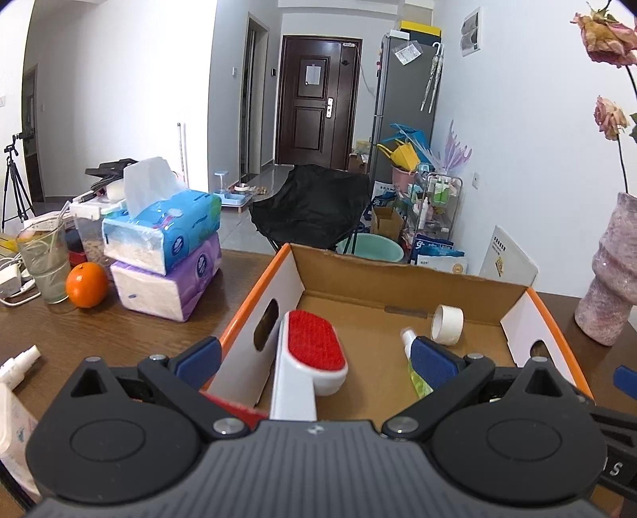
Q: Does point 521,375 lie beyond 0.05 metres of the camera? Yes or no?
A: yes
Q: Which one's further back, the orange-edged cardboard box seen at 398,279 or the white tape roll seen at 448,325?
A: My answer is the orange-edged cardboard box.
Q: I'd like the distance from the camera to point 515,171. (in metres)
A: Depth: 1.090 metres.
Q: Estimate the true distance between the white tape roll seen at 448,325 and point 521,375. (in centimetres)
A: Roughly 24.7 centimetres in a straight line.
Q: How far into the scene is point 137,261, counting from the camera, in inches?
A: About 11.5 inches from the camera.
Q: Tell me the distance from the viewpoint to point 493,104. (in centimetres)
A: Roughly 126.3 centimetres from the viewpoint.
